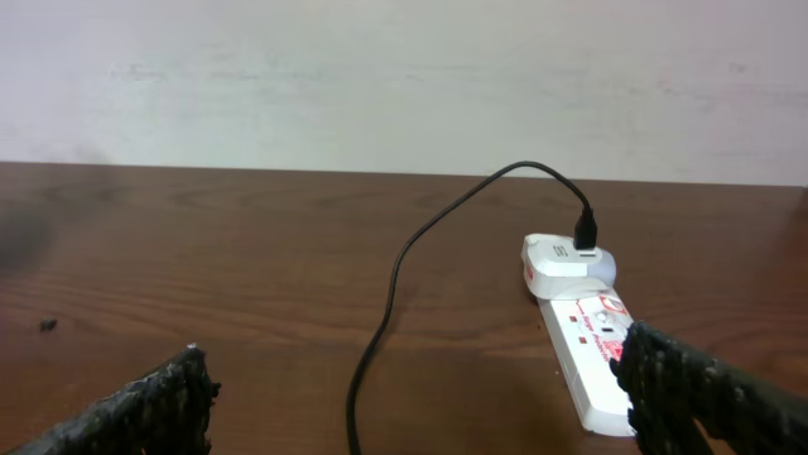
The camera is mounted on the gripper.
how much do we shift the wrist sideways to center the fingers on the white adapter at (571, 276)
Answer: Right 133mm.
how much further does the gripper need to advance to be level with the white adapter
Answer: Around 205mm.
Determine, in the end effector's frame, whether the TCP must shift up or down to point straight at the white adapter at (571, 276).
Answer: Down.
